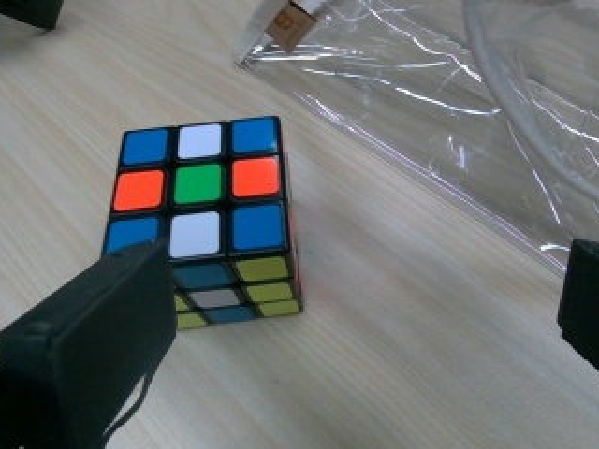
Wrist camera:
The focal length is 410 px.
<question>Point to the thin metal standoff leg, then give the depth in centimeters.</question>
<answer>I can't tell, because I don't see any thin metal standoff leg.</answer>
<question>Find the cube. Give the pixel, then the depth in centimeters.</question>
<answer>(201, 219), 13 centimeters</answer>
